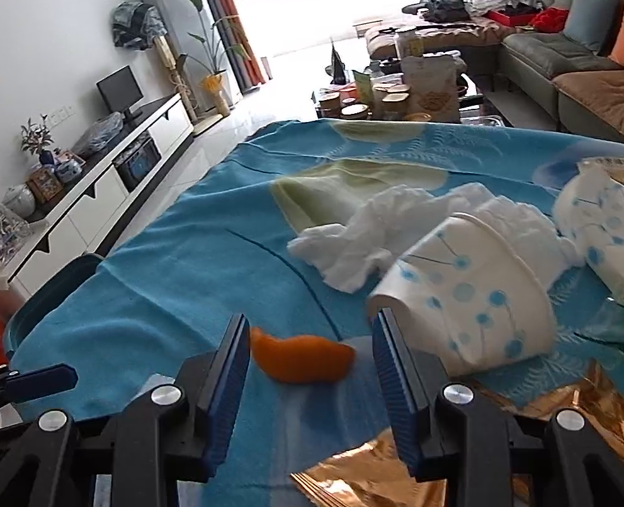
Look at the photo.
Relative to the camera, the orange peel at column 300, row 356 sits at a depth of 19.9cm.
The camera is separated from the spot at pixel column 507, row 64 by 183.0cm.
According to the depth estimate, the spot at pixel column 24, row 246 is 147.0cm from the camera.
